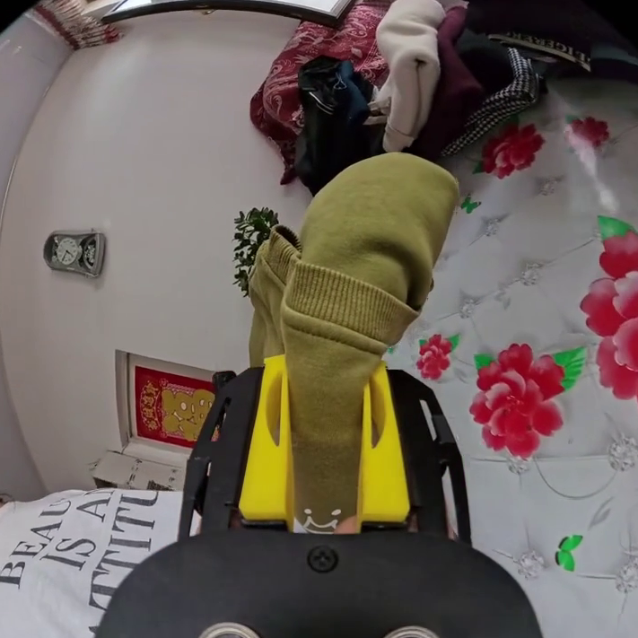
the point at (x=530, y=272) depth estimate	251 mm
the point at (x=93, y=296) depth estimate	1304 mm
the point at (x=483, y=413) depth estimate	258 mm
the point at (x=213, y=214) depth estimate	1384 mm
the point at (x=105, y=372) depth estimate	1430 mm
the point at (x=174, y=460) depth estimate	1757 mm
